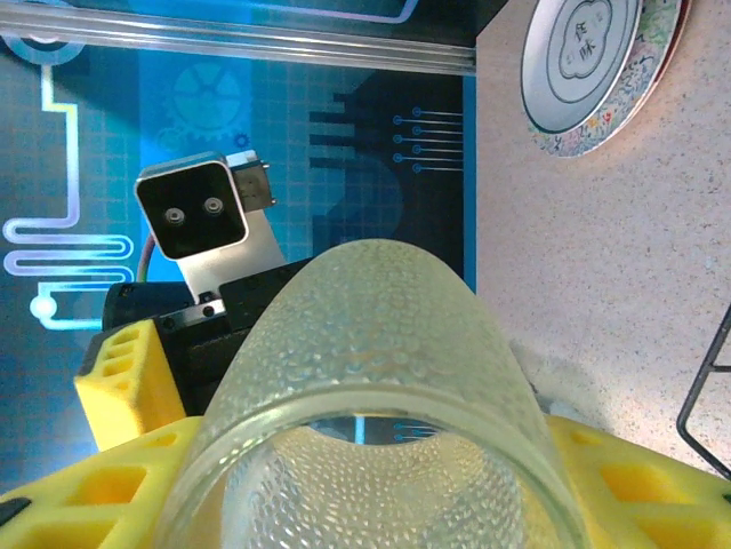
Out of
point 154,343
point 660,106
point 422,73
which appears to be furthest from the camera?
point 422,73

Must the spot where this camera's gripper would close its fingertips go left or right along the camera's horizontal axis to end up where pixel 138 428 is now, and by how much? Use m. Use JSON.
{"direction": "left", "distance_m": 0.074}

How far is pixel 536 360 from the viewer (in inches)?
24.89

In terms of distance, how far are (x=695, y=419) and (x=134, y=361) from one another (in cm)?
44.9

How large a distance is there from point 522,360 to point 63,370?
0.762 m

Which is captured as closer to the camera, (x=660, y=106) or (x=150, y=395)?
(x=150, y=395)

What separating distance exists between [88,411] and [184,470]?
11.9cm

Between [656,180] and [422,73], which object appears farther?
[422,73]

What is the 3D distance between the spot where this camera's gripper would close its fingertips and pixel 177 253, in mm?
156

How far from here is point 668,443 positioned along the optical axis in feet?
1.368

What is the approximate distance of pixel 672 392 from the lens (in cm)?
41.4

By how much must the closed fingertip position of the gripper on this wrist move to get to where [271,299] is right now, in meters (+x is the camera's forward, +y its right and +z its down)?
(0.127, -0.049, -0.025)

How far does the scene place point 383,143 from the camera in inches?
34.02

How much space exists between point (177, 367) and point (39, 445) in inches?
29.83

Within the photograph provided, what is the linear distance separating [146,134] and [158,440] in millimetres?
833

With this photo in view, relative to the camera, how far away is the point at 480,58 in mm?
802

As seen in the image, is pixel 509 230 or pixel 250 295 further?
pixel 509 230

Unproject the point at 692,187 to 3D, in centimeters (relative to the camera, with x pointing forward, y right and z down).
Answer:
(39.1, 28.8, -8.1)

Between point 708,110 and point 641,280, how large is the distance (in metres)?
0.163

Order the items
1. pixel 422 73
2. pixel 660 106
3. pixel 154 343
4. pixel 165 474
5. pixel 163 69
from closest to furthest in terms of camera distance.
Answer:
pixel 165 474
pixel 154 343
pixel 660 106
pixel 163 69
pixel 422 73

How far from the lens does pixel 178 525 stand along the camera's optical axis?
5.7 cm

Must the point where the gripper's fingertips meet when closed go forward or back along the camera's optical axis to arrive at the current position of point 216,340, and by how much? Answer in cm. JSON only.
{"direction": "forward", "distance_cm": 12.9}

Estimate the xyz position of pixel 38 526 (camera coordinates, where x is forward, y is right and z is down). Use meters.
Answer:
(0.056, -0.041, 0.031)

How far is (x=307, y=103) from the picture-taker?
0.832 m

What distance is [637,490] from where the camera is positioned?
2.59 inches

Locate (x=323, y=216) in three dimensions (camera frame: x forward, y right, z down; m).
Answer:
(0.845, -0.082, -0.117)

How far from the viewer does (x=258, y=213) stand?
0.221m
